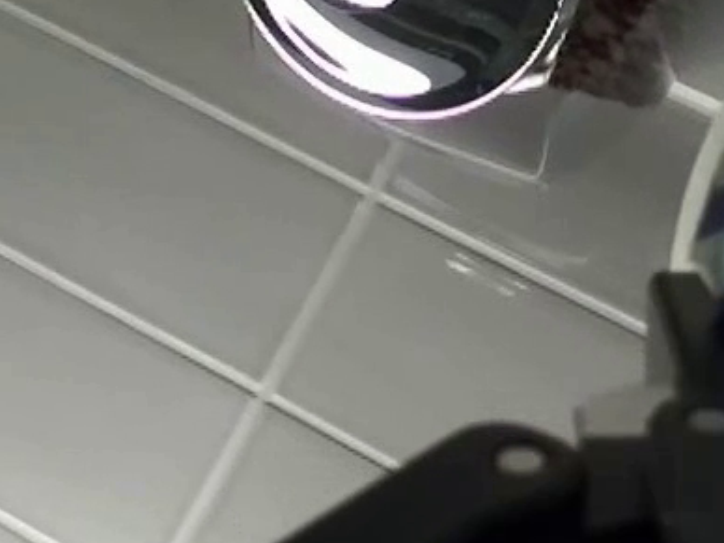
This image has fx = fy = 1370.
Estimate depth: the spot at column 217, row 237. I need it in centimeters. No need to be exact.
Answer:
64
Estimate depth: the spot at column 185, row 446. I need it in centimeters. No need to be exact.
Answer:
63
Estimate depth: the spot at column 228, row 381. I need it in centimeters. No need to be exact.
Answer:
63
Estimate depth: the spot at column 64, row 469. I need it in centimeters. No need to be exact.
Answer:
64
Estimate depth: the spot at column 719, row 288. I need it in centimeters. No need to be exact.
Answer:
15
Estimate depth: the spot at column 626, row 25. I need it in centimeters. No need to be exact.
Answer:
53
